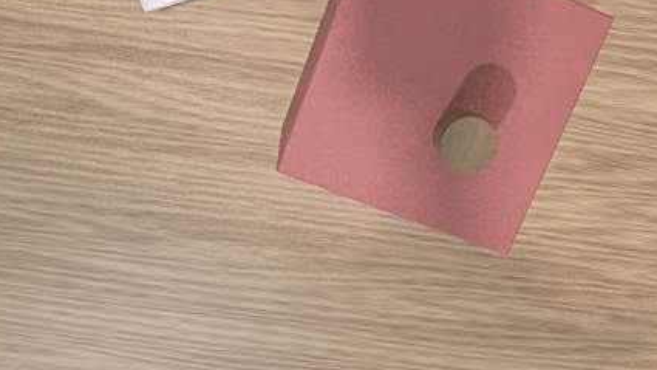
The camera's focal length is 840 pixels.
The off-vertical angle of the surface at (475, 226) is 90 deg.
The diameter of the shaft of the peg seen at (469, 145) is 15mm.
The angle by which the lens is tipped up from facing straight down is 13 deg.
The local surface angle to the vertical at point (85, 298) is 90 deg.
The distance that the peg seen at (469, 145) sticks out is 14mm.
